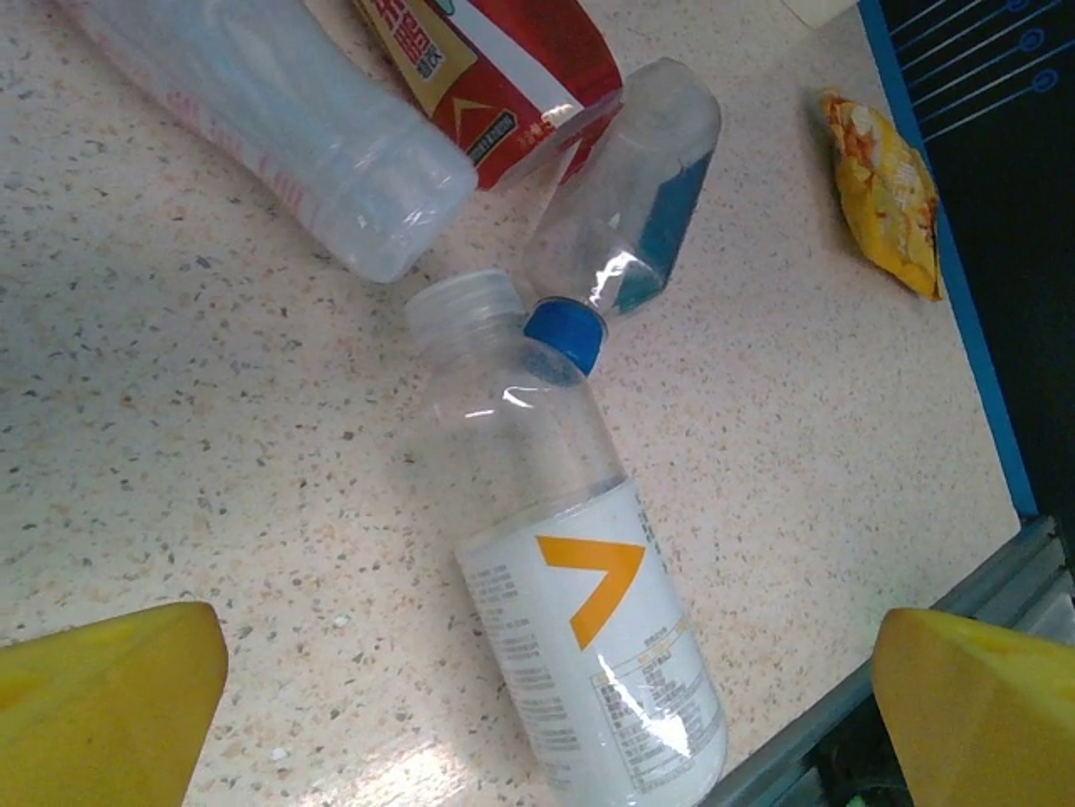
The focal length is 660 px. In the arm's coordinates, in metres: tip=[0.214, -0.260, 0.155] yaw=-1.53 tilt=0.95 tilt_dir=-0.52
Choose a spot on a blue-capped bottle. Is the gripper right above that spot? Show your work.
Blue-capped bottle: at (602, 251)
Spot straight below the gripper: (275, 614)
Error right in the picture ≈ 0.092 m
Error up in the picture ≈ 0.133 m
Picture right, in the arm's axes = (cos(yaw), sin(yaw)) = (cos(-1.53), sin(-1.53)) = (0.041, -0.999)
Picture up, in the arm's axes = (-sin(yaw), cos(yaw)) = (0.999, 0.041)
Move = error right × picture right + error up × picture up = 0.092 × (0.041, -0.999) + 0.133 × (0.999, 0.041) = (0.137, -0.086) m
Goal = tip + move = (0.214, -0.260) + (0.137, -0.086) = (0.351, -0.346) m
Length of the move = √(0.137² + (-0.086)²) = 0.162 m
Lined up (within 0.02 m)? 0.162 ≥ 0.02, so no
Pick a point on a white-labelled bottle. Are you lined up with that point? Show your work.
White-labelled bottle: at (247, 71)
Spot straight below the gripper: (275, 614)
Error right in the picture ≈ -0.039 m
Error up in the picture ≈ 0.148 m
Picture right, in the arm's axes = (cos(yaw), sin(yaw)) = (cos(-1.53), sin(-1.53)) = (0.041, -0.999)
Picture up, in the arm's axes = (-sin(yaw), cos(yaw)) = (0.999, 0.041)
Move = error right × picture right + error up × picture up = -0.039 × (0.041, -0.999) + 0.148 × (0.999, 0.041) = (0.146, 0.045) m
Goal = tip + move = (0.214, -0.260) + (0.146, 0.045) = (0.360, -0.215) m
Length of the move = √(0.146² + 0.045²) = 0.153 m
Lined up (within 0.02 m)? 0.153 ≥ 0.02, so no
